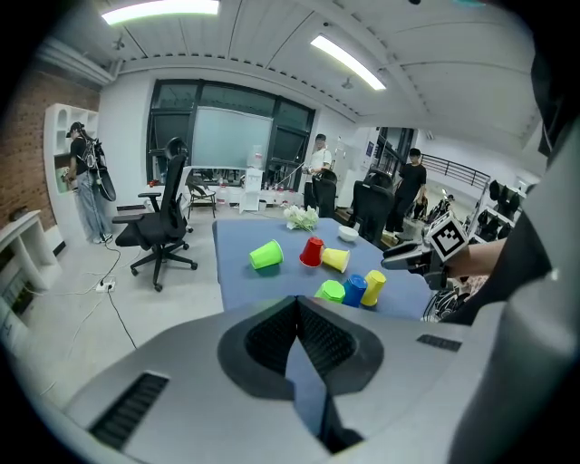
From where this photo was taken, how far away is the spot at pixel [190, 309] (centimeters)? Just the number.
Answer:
80.4
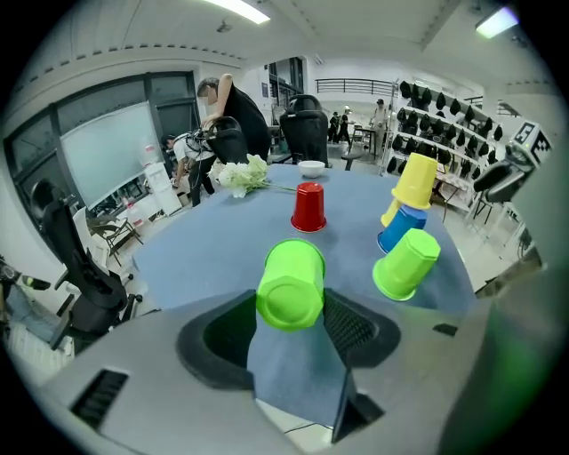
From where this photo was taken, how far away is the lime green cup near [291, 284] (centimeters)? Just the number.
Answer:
8.7
